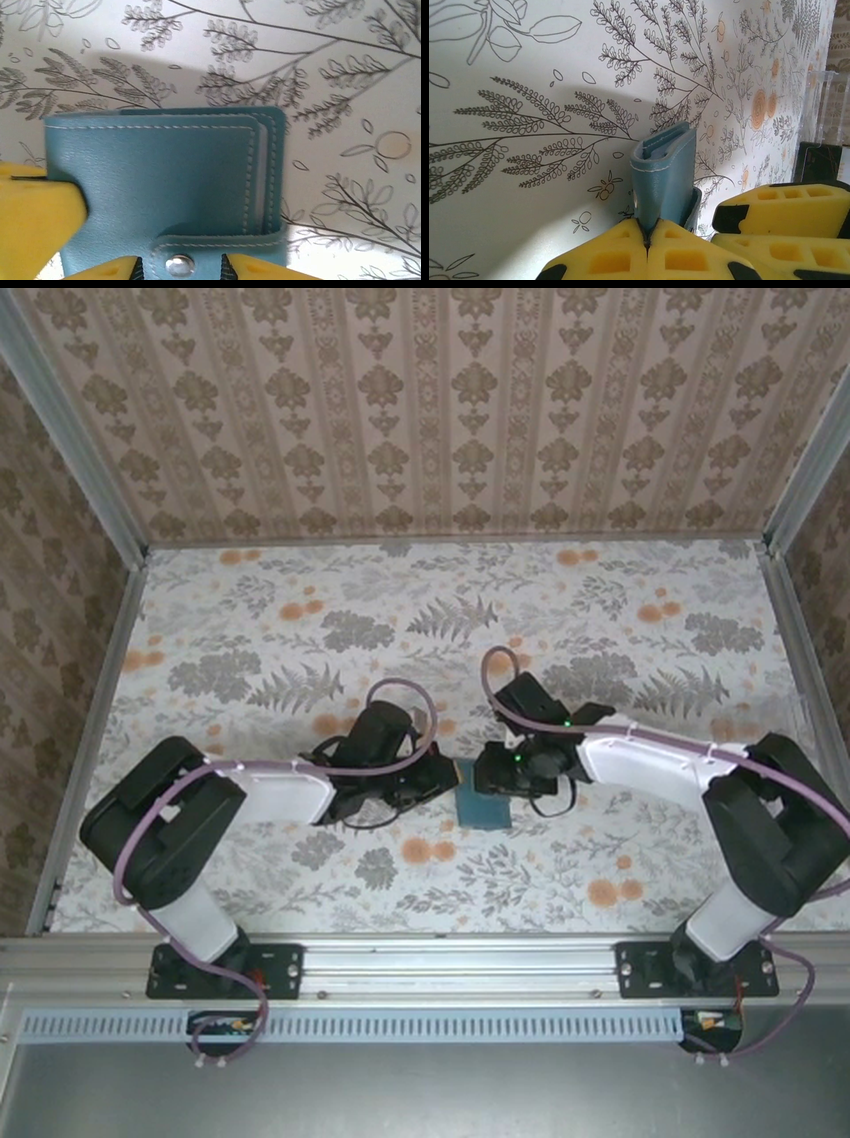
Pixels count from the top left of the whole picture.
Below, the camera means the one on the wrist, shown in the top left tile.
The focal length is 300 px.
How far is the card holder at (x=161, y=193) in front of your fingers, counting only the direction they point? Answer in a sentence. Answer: Projected onto the approach axis, the distance from the fingertips to the card holder at (x=161, y=193) comes to 0.7 in.
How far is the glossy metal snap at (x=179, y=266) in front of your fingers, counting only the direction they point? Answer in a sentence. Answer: Projected onto the approach axis, the distance from the fingertips to the glossy metal snap at (x=179, y=266) comes to 0.3 in.
